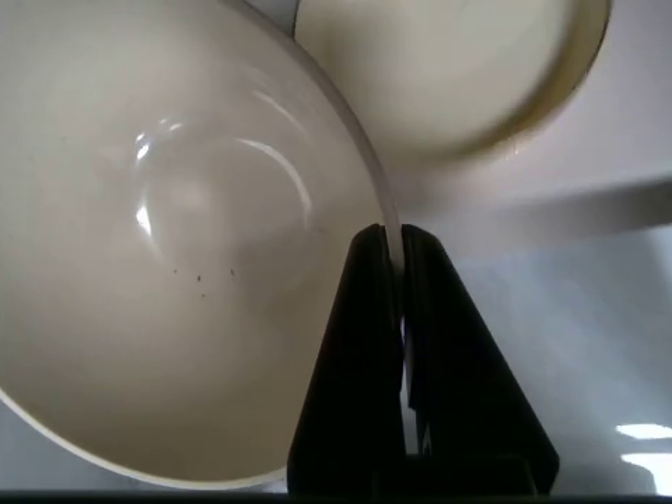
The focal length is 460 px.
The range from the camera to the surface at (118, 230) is 19.4 cm.
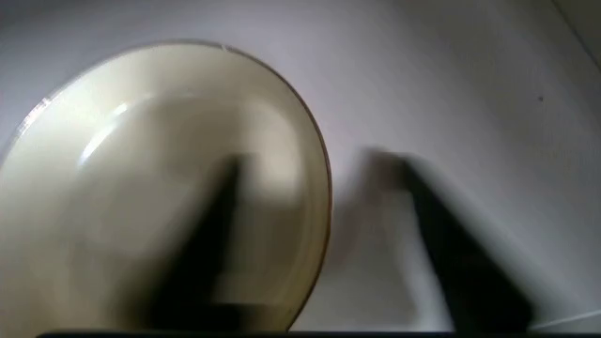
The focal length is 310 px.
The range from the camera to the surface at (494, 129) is 14.7 cm.
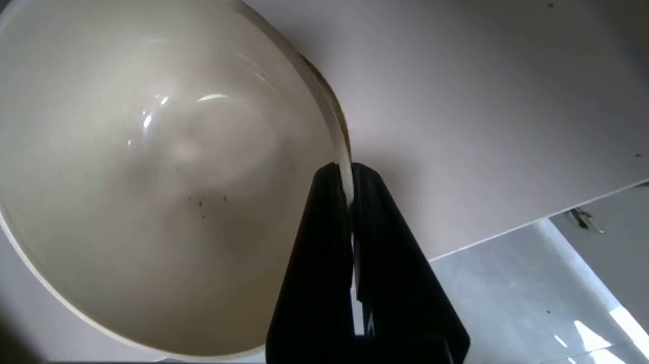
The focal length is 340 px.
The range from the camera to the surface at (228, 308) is 16.6 cm.
